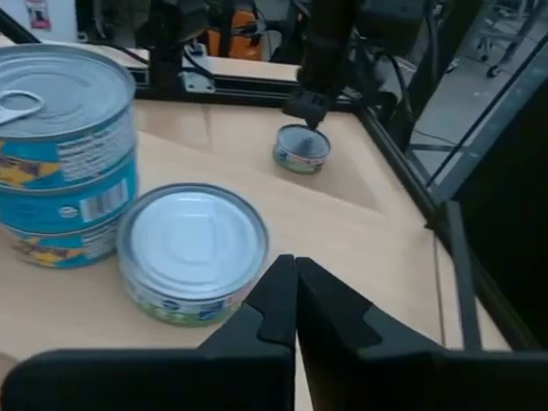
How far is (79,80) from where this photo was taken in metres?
0.18

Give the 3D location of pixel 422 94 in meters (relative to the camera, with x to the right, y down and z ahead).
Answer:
(0.743, -0.556, 1.858)

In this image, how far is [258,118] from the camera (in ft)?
2.11

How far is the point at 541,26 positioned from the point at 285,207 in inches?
153.26

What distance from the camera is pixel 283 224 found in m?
0.27

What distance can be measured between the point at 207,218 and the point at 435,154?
2347 mm

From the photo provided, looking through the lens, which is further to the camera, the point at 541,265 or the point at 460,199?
the point at 460,199

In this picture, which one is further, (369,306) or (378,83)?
(378,83)

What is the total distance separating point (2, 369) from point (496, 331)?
507 millimetres

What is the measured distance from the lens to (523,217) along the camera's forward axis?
128.3 cm

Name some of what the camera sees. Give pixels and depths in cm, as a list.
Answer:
- single plain-topped tin [193,242]: 20.7 cm

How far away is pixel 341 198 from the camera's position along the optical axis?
0.54 meters

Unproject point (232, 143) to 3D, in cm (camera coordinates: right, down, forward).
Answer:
(-6.6, -9.7, 57.5)

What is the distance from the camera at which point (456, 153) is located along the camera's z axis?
1489mm

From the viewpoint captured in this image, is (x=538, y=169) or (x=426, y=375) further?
(x=538, y=169)

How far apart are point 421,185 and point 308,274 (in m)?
0.54

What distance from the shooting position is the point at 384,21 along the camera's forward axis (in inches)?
16.16

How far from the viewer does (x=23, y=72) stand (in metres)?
0.17
